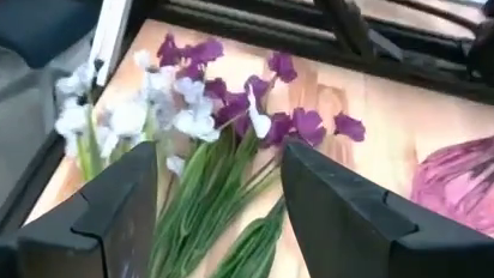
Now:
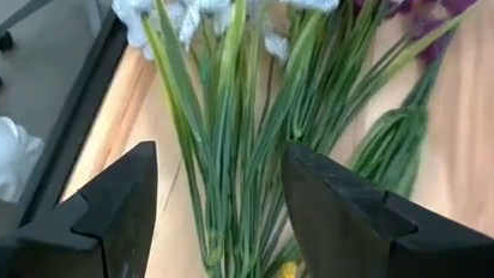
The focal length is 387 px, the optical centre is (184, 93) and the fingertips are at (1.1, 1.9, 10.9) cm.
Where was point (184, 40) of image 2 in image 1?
[105, 156]
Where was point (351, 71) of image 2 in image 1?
[231, 186]
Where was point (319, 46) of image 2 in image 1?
[209, 165]
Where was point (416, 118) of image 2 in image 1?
[273, 224]
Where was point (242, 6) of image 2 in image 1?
[151, 134]
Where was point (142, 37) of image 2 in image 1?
[75, 151]
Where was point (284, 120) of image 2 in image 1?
[174, 221]
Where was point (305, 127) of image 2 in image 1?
[191, 228]
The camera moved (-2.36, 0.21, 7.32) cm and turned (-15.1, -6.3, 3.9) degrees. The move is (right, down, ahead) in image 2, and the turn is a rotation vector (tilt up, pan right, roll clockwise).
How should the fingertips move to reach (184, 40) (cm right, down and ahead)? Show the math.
Match in image 1: (105, 156)
Lens distortion: small
With the camera's turn undone = (105, 156) rotated by (15.1, 6.3, -3.9) degrees = (150, 57)
Disparity in x = 150 − 184 = -34 px
Pixels from centre = 150 − 184 = -34 px
Depth = (focal length × move right − pixels from centre × move ahead) / disparity = (387 × (-2.36) − (-34) × 7.32) / (-34) = (-913.32 − (-248.88)) / (-34) = -664.44 / (-34) = 19.5 cm
Right of the camera = (x − centre x) × depth / focal length = (184 − 184) × 19.5 / 387 = 0.0 cm
Down from the camera = (y − centre y) × depth / focal length = (40 − 93) × 19.5 / 387 = -2.7 cm
From the fingertips = (right, down, depth) − fingertips = (0.0, -2.7, 19.5) − (1.1, 1.9, 10.9) = (-1.1, -4.6, 8.6) cm
Between the fingers? no
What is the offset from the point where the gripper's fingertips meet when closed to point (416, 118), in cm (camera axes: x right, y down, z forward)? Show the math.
Match in image 1: (273, 224)
Lens distortion: small
With the camera's turn undone = (273, 224) rotated by (15.1, 6.3, -3.9) degrees = (319, 112)
Disparity in x = 319 − 416 = -97 px
Pixels from centre = 319 − 184 = 135 px
Depth = (focal length × move right − pixels from centre × move ahead) / disparity = (387 × (-2.36) − 135 × 7.32) / (-97) = (-913.32 − 988.2) / (-97) = -1901.52 / (-97) = 19.6 cm
Right of the camera ≈ 11.9 cm
Down from the camera ≈ 1.3 cm
From the fingertips = (right, down, depth) − fingertips = (11.9, 1.3, 19.6) − (1.1, 1.9, 10.9) = (10.8, -0.6, 8.7) cm
Between the fingers? no
